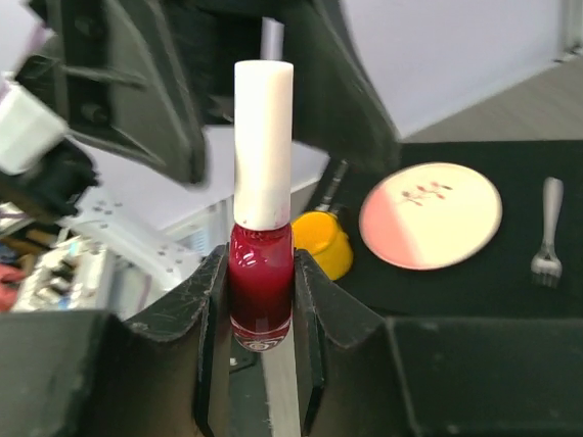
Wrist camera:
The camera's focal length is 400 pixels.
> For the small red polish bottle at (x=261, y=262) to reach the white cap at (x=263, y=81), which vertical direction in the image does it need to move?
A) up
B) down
A
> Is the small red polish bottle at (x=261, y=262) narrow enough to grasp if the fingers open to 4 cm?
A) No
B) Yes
B
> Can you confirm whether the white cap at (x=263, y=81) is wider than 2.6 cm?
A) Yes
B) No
B
